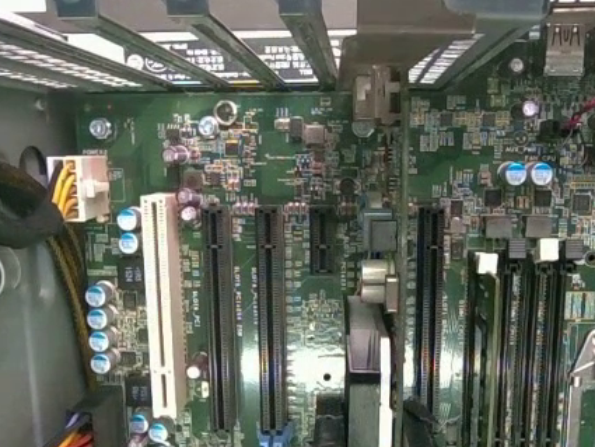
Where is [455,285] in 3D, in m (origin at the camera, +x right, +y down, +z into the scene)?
(0.062, 0.024, 0.209)

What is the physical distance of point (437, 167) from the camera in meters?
0.206

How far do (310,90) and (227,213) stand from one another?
2.21 inches

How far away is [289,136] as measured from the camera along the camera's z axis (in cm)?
21.2

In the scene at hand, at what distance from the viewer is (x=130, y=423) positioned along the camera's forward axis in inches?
8.85

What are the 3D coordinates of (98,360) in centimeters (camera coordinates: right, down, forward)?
(-7.8, 5.4, 22.1)

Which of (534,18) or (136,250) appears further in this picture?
(136,250)

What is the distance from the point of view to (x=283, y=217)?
215mm

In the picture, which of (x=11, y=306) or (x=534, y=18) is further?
(x=11, y=306)

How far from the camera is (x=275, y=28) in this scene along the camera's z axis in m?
0.121

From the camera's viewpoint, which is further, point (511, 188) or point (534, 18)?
point (511, 188)

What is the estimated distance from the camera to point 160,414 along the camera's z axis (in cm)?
21.4

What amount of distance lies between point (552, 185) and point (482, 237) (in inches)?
1.29

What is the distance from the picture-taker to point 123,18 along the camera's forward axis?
0.113 meters

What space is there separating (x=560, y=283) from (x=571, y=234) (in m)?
0.019

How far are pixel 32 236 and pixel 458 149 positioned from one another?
5.80 inches

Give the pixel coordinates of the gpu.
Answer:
(371,432)

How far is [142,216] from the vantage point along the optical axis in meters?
0.210
